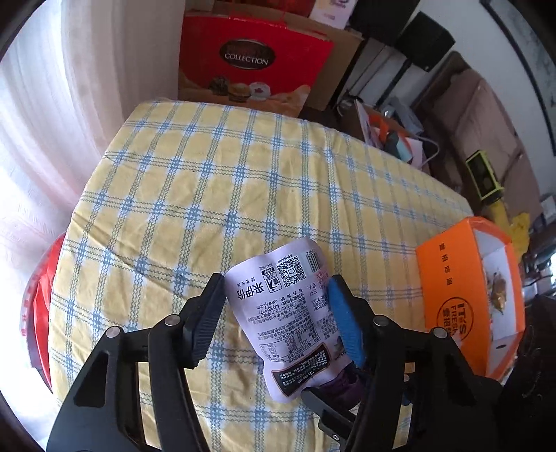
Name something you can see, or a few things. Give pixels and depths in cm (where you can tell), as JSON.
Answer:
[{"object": "orange box", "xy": [469, 296]}, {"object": "red gift box", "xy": [250, 63], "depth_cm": 35.6}, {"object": "pale purple drink pouch", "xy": [292, 320], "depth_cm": 10.7}]

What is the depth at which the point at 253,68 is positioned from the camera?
36.9cm

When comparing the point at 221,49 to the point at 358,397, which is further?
the point at 221,49

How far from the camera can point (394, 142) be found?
556mm

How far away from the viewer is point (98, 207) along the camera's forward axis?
12.9cm

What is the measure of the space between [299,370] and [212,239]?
10.4 centimetres

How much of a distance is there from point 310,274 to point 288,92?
45.9 centimetres

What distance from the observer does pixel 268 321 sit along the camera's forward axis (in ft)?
0.345

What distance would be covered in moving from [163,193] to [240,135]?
0.094 metres

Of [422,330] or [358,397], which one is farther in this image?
[422,330]

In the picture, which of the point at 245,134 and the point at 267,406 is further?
the point at 245,134

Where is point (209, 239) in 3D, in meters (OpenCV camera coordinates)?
(-0.047, 0.011, 0.145)

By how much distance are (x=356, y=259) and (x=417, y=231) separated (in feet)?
0.364

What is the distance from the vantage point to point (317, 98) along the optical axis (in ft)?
1.737

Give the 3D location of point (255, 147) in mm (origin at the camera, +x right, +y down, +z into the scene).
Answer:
(-20, -73, 193)

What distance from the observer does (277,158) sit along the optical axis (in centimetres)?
19.3

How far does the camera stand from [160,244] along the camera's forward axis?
5.23 inches

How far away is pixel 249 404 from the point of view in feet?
0.333
